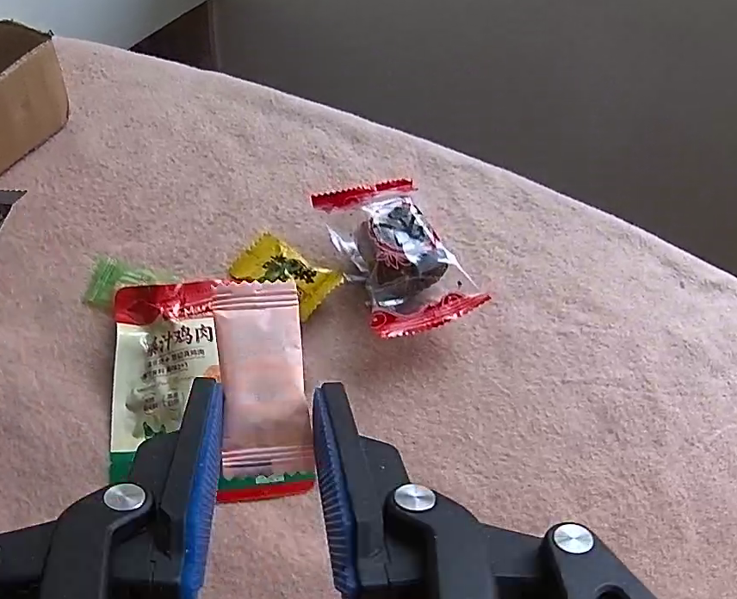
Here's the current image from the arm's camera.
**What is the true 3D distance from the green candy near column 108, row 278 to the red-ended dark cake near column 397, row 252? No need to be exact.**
Approx. 13cm.

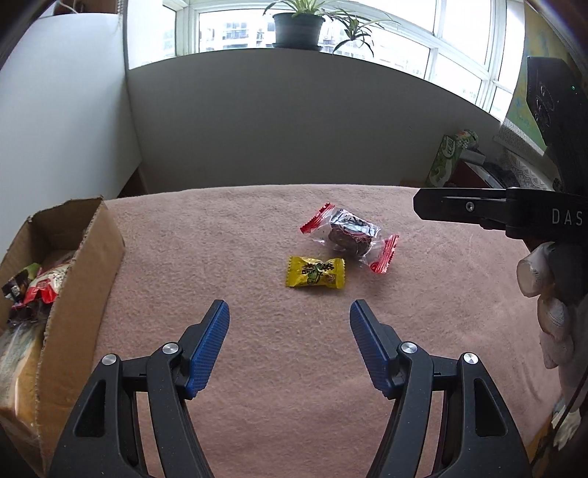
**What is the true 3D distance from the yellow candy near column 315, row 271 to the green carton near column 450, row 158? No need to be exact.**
Approx. 86cm.

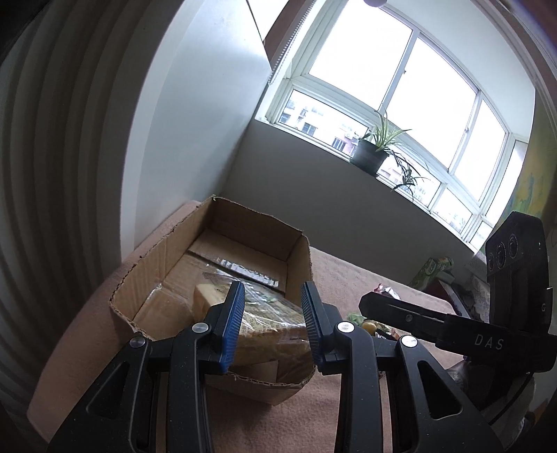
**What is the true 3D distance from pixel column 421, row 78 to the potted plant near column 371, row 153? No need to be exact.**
Approx. 127cm.

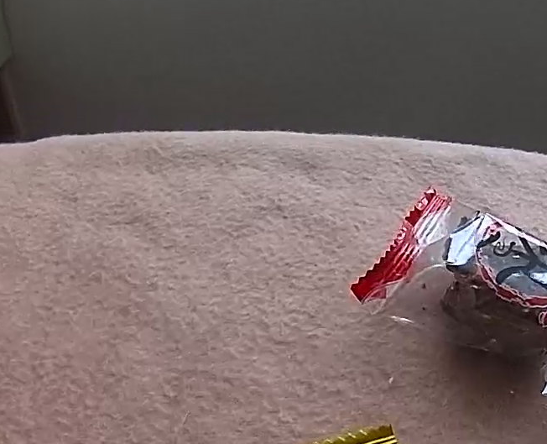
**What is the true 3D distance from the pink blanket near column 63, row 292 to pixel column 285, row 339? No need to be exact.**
Approx. 8cm.

